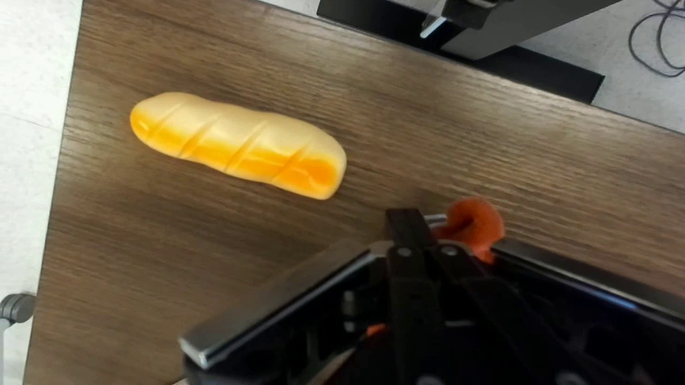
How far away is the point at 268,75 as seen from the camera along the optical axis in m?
0.195

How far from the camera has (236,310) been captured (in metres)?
0.099

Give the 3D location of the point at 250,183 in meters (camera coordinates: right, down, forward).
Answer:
(-0.049, -0.005, 0.206)

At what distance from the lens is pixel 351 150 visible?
0.658ft

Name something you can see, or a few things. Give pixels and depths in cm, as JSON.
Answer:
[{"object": "yellow loaf", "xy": [238, 144], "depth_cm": 17.6}]

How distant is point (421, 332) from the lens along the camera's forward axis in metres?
0.083

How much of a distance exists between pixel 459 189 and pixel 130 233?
17.8 cm

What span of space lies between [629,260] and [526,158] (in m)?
0.079

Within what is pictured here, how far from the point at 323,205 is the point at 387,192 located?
1.34 inches

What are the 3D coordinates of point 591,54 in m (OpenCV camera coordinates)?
(0.541, -0.305, 0.857)

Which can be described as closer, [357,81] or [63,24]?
[357,81]

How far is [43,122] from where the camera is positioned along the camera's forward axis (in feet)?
3.133

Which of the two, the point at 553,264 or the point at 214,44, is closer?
the point at 553,264

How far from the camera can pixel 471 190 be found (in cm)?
20.2

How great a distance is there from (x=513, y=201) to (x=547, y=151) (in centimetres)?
3.0

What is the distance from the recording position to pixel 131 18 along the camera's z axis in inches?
7.55

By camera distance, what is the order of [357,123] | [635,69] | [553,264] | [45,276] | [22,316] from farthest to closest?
[22,316] → [635,69] → [45,276] → [357,123] → [553,264]

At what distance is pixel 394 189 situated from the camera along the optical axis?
8.03 inches
